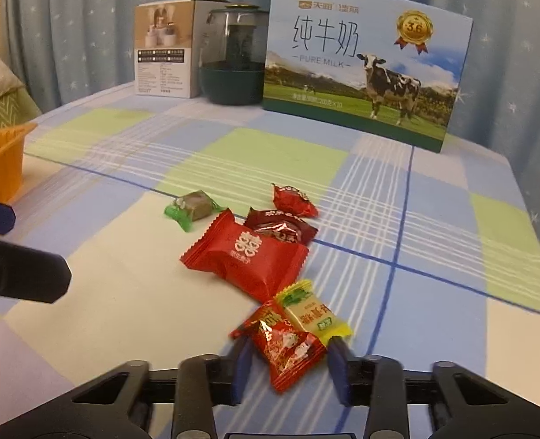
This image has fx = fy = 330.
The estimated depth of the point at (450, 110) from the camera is 378 mm.
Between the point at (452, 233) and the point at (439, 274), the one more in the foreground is the point at (439, 274).
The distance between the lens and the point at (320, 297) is 198 mm.
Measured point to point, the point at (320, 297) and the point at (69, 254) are 190 mm apart.
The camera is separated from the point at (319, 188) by 305 mm.
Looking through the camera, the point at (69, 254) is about 221 mm away.
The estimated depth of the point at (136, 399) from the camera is 67 mm.
